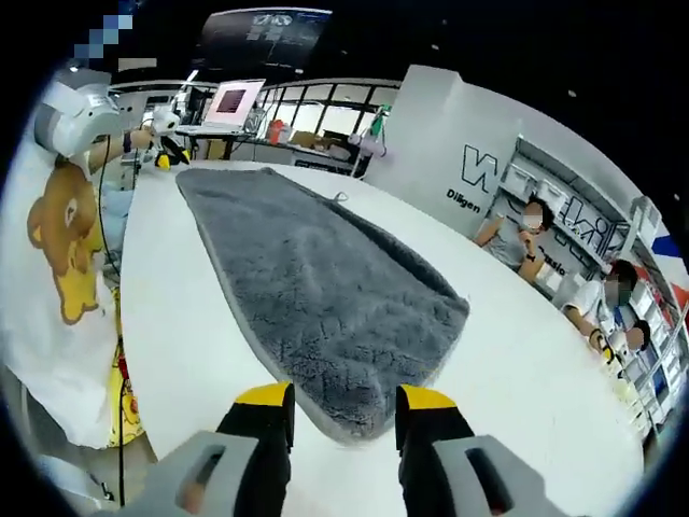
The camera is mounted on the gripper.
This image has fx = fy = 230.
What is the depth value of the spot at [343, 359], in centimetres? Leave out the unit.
17.5
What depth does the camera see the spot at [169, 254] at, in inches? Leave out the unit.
8.3
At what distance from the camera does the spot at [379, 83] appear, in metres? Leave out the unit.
3.010
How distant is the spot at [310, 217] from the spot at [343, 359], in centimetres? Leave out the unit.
31.5
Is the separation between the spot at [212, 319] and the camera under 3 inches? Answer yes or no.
No.
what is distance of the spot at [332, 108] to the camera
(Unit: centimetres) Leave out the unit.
380.8
